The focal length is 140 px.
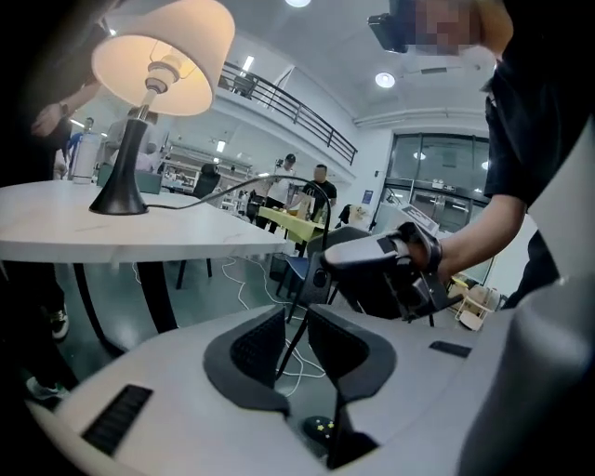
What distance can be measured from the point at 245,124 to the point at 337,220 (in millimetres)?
3903

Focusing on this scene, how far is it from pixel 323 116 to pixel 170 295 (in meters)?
5.075

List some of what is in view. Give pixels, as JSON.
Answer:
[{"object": "cream cone shade", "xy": [165, 52]}, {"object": "lamp", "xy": [137, 130]}, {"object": "white table", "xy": [139, 246]}]

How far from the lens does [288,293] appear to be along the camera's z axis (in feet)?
4.199

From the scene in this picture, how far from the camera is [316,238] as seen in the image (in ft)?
2.510

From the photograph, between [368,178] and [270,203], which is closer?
[270,203]

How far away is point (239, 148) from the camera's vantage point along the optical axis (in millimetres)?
3896

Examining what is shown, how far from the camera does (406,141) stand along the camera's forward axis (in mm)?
3334

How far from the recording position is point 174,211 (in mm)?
214

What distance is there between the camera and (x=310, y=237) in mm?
1166

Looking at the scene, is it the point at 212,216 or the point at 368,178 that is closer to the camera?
the point at 212,216

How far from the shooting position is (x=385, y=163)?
3621 mm

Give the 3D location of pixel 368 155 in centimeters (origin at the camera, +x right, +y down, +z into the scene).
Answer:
(239.7, -278.4, 403.7)

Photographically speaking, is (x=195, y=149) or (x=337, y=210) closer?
(x=195, y=149)

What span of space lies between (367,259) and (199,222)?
0.773 feet

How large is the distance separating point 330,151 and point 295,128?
50.01 inches

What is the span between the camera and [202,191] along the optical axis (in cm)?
145.5

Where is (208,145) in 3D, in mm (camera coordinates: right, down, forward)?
(-2712, -2851, 3426)
